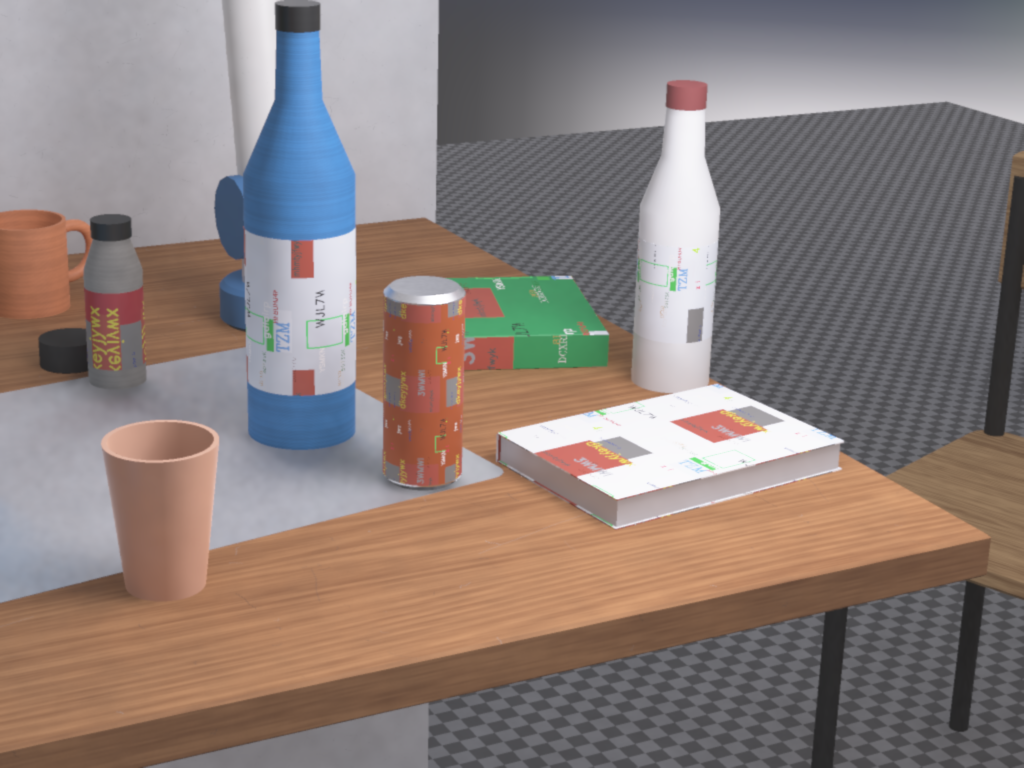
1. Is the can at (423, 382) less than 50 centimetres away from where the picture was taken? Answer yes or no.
no
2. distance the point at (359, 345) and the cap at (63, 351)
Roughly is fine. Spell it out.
twenty-four centimetres
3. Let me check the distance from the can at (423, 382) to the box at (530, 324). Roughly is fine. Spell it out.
twenty-nine centimetres
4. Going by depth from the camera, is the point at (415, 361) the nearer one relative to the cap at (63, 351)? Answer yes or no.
yes
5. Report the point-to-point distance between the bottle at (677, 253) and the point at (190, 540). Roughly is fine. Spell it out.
forty-eight centimetres
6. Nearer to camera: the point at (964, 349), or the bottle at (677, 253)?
the bottle at (677, 253)
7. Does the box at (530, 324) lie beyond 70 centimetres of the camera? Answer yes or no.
yes
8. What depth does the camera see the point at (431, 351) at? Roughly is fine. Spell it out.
one hundred twenty-two centimetres
